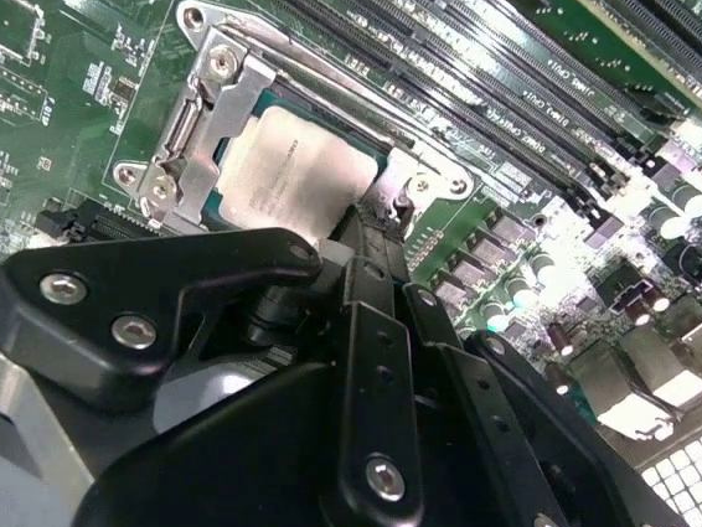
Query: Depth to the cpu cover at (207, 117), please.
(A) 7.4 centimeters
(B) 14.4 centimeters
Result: (B) 14.4 centimeters
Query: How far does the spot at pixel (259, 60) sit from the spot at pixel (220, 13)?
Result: 1.6 centimeters
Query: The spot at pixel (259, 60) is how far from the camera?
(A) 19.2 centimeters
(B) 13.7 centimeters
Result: (B) 13.7 centimeters
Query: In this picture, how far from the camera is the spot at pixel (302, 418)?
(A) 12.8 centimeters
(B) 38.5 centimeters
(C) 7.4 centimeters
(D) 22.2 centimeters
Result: (C) 7.4 centimeters
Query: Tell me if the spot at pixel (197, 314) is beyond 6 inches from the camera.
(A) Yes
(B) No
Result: (B) No
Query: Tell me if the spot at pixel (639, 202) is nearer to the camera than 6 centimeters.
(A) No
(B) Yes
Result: (A) No
